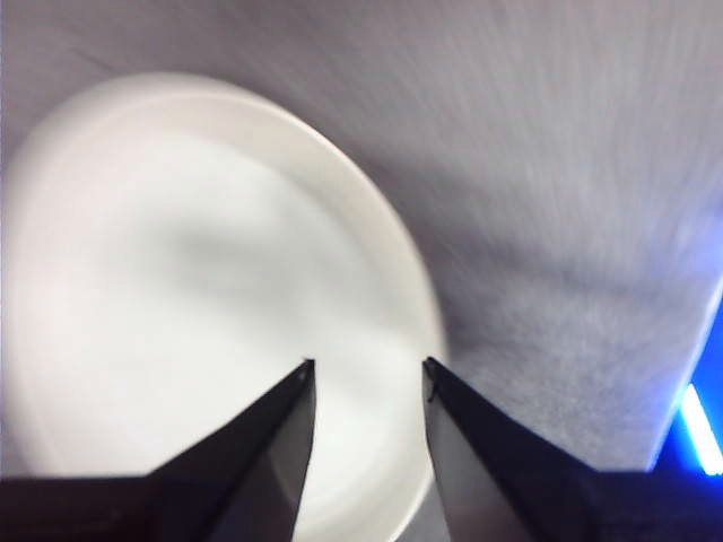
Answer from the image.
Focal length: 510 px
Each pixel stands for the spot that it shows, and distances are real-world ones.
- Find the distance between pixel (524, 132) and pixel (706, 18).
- Approx. 0.061 meters.
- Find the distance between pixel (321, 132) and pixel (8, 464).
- Approx. 0.273 meters.
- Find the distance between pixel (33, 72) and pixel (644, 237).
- Approx. 0.277 meters.
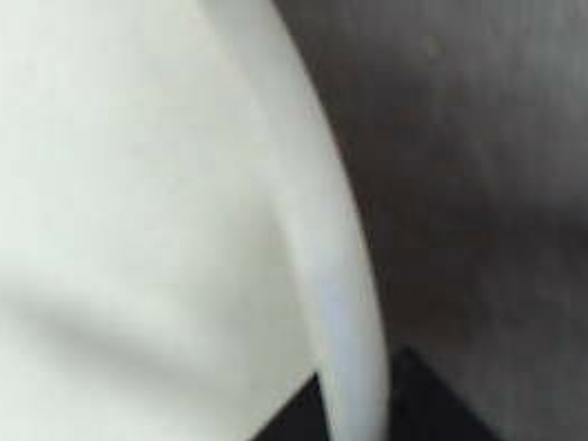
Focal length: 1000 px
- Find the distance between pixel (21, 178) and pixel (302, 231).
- Approx. 0.104 meters.
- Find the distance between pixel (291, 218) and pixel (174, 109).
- Approx. 0.061 meters.
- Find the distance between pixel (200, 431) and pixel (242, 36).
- Approx. 0.088 meters.
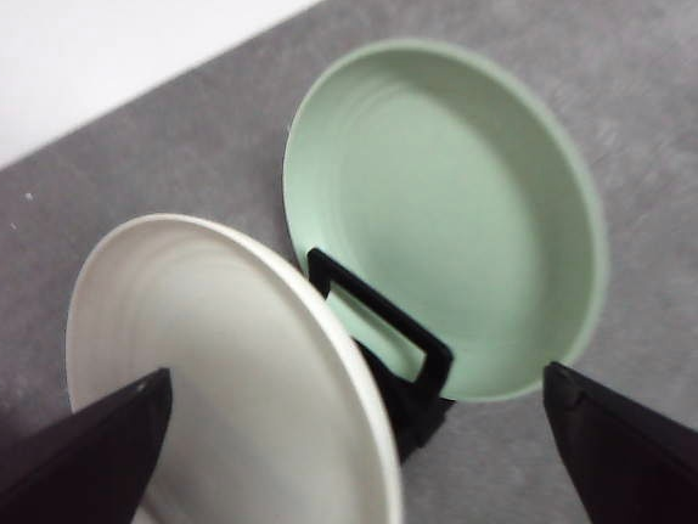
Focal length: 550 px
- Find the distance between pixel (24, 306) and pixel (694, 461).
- Approx. 0.435 meters.
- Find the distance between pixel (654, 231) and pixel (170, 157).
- Approx. 0.410 meters.
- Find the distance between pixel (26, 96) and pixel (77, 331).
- Approx. 0.283 meters.
